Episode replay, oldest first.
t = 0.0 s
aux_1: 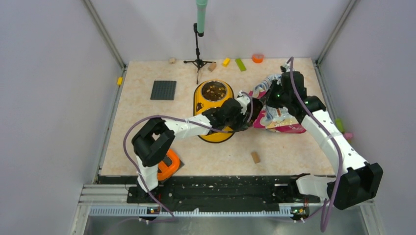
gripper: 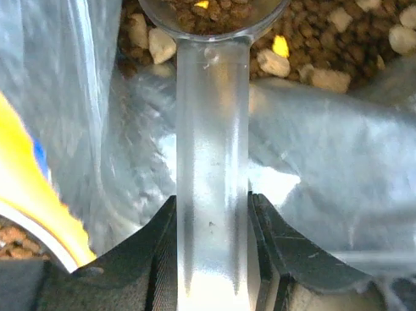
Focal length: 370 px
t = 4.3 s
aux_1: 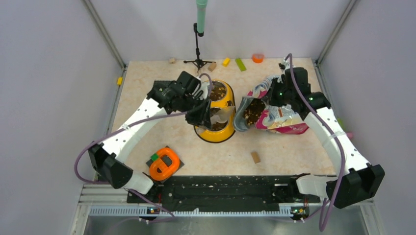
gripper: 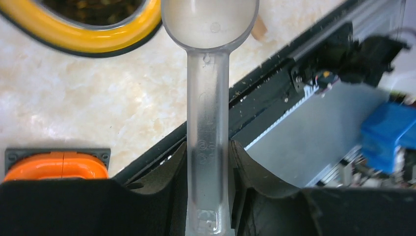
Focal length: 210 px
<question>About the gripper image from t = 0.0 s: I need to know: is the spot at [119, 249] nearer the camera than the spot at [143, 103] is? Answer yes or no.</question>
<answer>Yes.</answer>
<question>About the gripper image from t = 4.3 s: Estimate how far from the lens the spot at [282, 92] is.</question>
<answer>Roughly 48.2 cm from the viewpoint.</answer>
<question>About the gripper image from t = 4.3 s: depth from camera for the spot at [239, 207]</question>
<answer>Its depth is about 8.5 cm.</answer>
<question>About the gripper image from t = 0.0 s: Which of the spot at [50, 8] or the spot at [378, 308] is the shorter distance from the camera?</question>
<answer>The spot at [378, 308], it seems.</answer>
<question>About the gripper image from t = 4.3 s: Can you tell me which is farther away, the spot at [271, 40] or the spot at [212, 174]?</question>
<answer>The spot at [271, 40] is more distant.</answer>
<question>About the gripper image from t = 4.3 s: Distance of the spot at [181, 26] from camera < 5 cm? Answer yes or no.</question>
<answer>No.</answer>
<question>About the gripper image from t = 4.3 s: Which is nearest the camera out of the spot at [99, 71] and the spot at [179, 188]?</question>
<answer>I'd say the spot at [179, 188].</answer>
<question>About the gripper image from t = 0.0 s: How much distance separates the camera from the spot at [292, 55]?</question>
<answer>17.3 cm or so.</answer>
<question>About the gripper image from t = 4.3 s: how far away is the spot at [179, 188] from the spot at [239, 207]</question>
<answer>About 2.6 cm, straight-line.</answer>
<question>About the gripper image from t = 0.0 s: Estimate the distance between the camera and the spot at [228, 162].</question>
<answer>Maybe 11.7 cm.</answer>
